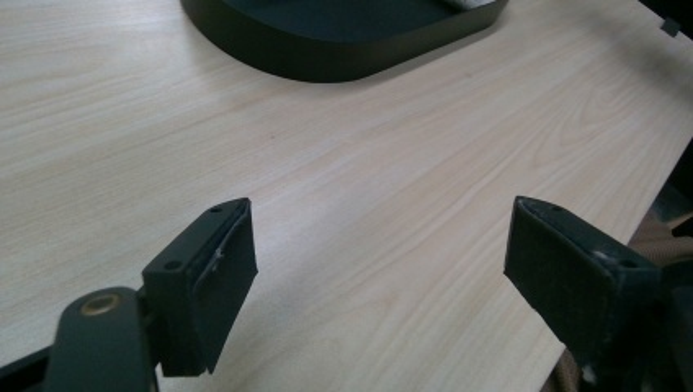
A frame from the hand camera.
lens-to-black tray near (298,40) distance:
0.181 meters
